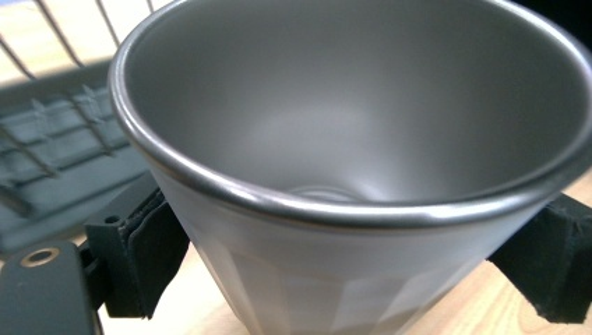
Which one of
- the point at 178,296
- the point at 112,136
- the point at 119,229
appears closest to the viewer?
the point at 119,229

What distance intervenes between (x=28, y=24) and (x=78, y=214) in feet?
0.799

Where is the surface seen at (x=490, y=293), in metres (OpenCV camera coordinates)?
(0.120, 0.078, 0.185)

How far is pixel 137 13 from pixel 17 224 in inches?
10.01

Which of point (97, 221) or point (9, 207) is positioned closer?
point (97, 221)

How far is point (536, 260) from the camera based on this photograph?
0.226 ft

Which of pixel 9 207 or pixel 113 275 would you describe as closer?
pixel 113 275

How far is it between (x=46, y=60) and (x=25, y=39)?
42 mm

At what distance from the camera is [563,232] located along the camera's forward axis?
63 millimetres

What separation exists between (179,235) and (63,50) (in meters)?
0.302

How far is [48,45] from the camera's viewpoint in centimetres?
28.5

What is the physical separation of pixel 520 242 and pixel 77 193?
0.231 m

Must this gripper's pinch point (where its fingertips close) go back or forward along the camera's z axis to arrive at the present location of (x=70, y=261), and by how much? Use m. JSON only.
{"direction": "back", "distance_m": 0.055}

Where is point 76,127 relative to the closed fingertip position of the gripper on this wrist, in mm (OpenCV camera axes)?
(-176, -38, 114)

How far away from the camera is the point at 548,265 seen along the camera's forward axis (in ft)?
0.218

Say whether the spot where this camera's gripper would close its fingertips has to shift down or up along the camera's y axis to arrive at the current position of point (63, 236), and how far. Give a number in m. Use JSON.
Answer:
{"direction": "down", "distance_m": 0.033}

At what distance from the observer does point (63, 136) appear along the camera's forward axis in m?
0.222

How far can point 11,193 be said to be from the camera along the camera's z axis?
18.6cm

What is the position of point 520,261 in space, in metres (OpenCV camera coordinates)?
(0.054, 0.023, 0.073)

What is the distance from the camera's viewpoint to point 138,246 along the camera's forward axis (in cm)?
6.7

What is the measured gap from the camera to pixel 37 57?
10.80 inches

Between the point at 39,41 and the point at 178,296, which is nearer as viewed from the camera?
the point at 178,296

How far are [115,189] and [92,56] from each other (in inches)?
6.38

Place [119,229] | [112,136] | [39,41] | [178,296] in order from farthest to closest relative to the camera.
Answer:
[39,41], [112,136], [178,296], [119,229]

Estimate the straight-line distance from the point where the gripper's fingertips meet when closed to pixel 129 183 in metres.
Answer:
0.149

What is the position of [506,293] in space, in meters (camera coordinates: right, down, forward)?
(0.130, 0.078, 0.186)

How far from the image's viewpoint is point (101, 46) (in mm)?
292
